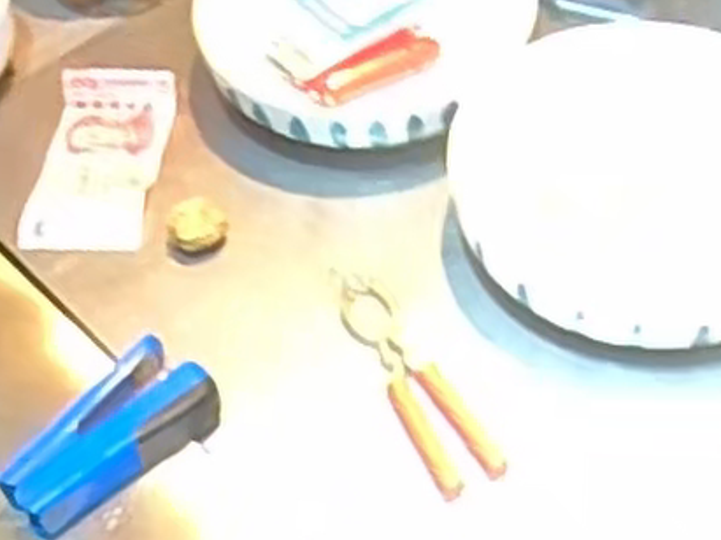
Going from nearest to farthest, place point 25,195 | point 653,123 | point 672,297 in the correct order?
point 672,297 → point 653,123 → point 25,195

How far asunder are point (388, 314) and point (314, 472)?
11.2 centimetres

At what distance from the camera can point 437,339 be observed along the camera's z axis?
0.727 meters

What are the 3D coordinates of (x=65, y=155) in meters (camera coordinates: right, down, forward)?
(-0.203, -0.079, 0.860)

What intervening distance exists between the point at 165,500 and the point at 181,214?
19.1cm

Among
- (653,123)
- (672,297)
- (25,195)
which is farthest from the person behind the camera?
(25,195)

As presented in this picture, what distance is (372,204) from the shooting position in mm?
835

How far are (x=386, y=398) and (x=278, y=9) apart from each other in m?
0.303

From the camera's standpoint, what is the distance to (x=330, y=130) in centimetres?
78.4

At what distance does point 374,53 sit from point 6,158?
26.4cm

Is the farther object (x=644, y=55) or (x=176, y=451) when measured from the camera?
(x=644, y=55)

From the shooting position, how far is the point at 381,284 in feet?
2.493

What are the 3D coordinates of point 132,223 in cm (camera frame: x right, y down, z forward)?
(-14.8, -3.0, 81.1)

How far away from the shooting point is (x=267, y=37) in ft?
2.789

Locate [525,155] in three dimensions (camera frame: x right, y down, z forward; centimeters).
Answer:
(9.8, -6.8, 74.0)

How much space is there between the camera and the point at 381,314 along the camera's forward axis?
743 millimetres

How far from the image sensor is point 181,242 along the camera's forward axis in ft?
2.542

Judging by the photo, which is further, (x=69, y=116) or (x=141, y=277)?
(x=69, y=116)

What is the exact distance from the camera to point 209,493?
67.6 centimetres

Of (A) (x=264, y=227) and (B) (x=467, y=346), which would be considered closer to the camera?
(B) (x=467, y=346)

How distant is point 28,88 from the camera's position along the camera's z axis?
2.973 feet

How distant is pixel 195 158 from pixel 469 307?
232mm

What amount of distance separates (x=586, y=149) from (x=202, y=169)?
267 mm
